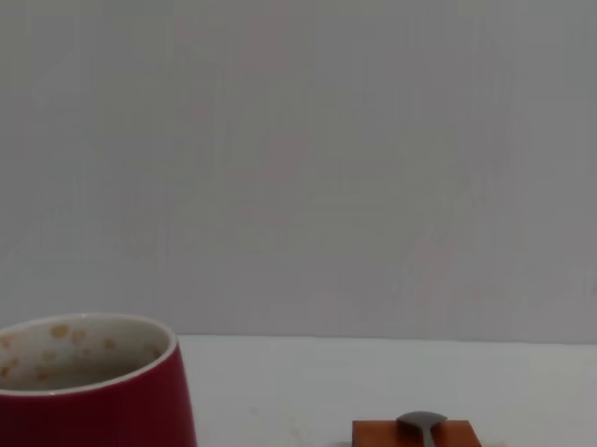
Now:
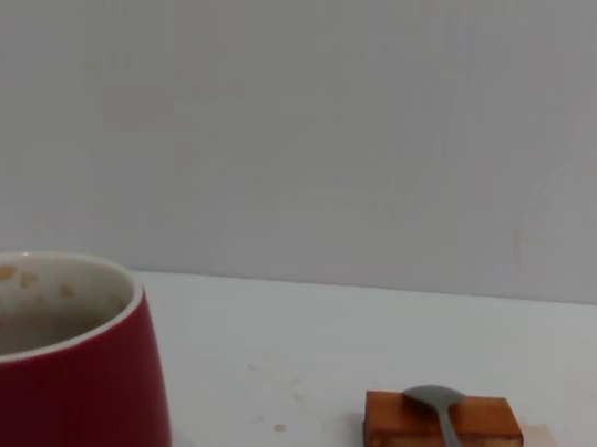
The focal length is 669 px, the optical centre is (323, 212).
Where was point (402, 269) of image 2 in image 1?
[376, 318]
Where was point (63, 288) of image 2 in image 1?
[107, 342]
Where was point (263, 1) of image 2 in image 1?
[247, 94]
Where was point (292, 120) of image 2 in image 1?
[276, 192]
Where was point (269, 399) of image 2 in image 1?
[269, 434]
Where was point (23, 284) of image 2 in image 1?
[74, 340]
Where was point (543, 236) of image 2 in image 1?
[495, 283]
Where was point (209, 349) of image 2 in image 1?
[213, 395]
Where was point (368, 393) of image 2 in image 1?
[355, 422]
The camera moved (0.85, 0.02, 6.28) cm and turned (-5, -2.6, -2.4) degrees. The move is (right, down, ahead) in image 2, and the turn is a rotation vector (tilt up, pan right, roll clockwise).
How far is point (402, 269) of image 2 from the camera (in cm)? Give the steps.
Same point in image 1: (376, 318)
Lens distortion: small
Corrected for the turn = (376, 318) rotated by (5, 2.6, 2.4) degrees = (403, 262)
Disparity in y = 262 - 269 = -7 px, too small to triangulate
Estimated depth: about 44.0 cm
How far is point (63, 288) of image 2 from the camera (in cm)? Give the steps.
Same point in image 1: (107, 342)
Lens distortion: small
Corrected for the turn = (107, 342) rotated by (5, 2.6, 2.4) degrees = (139, 273)
Disparity in x = 139 - 63 = 76 px
Pixels from centre = 139 - 323 = -184 px
Depth = (focal length * move right - pixels from centre * move ahead) / disparity = (669 * 0.85 - (-184) * 6.28) / 76 = (568.65 - (-1155.52)) / 76 = 1724.17 / 76 = 22.7 cm
